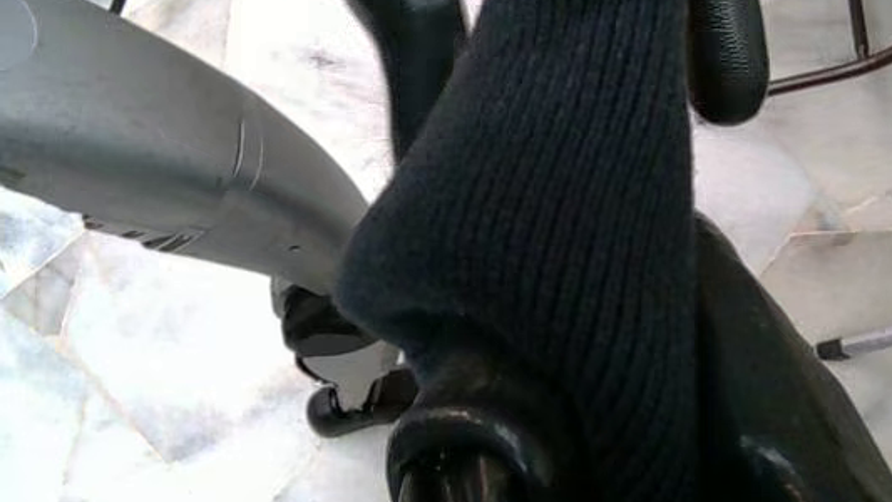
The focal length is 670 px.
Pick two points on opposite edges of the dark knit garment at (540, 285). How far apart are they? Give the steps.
Physical size: about 3.6 cm
Edges: (338, 291), (693, 281)
Apparent size = sqrt((693 - 338)^2 + (291 - 281)^2) = 355 px
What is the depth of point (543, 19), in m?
0.06
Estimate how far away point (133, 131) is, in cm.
28.5
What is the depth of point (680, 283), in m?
0.06
